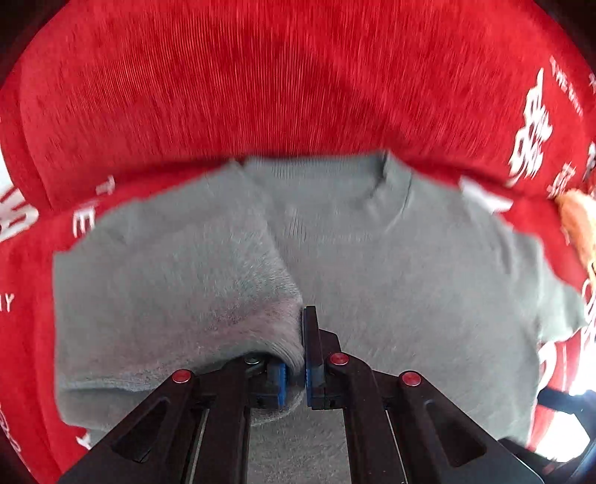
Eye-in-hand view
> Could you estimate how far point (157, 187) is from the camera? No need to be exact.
18 cm
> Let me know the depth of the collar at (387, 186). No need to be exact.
19 cm
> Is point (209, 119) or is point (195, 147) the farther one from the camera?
Point (195, 147)
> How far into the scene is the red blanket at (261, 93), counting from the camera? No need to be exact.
15 cm
